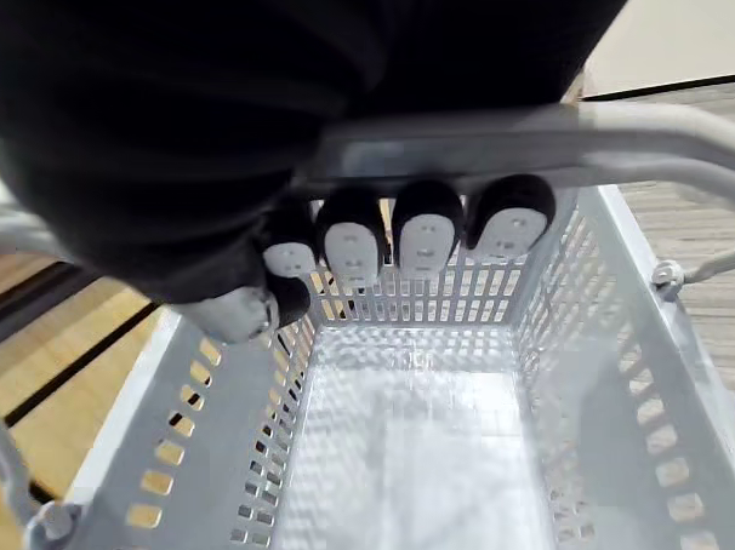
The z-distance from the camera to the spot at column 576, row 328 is 25.3 cm.
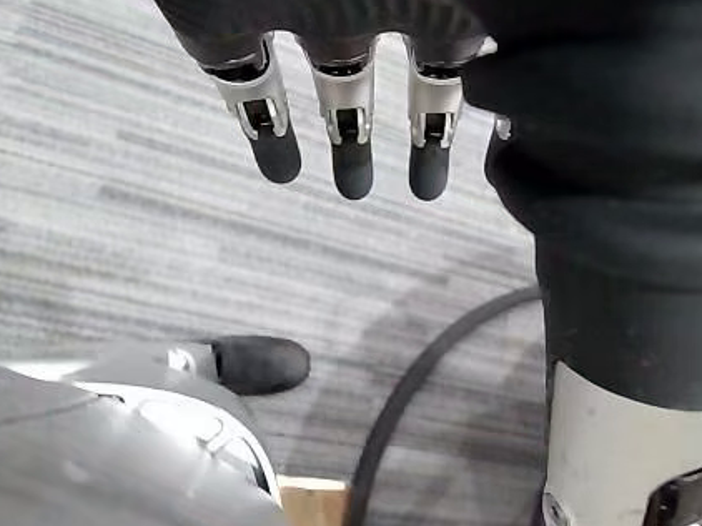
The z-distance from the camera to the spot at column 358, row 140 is 18.6 cm.
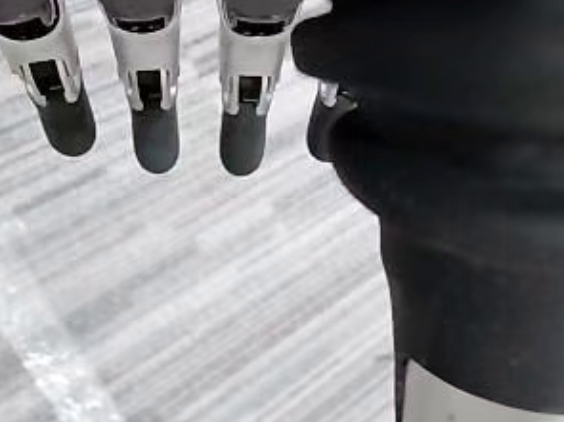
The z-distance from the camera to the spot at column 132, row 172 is 65.7 cm.
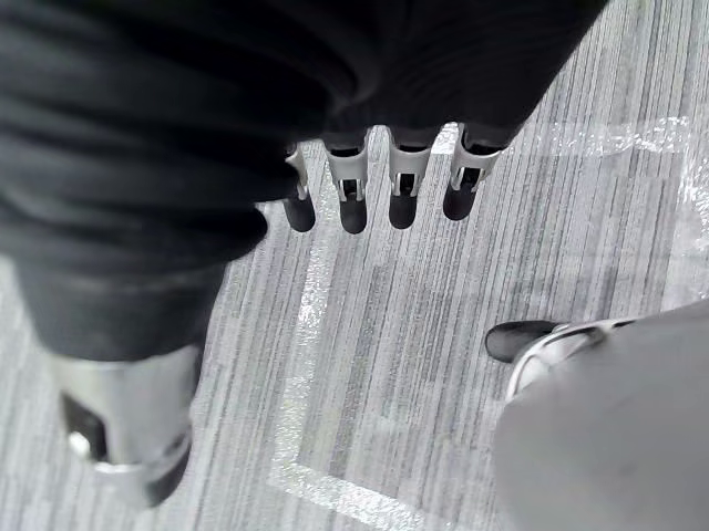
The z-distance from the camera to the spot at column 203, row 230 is 6.1 cm.
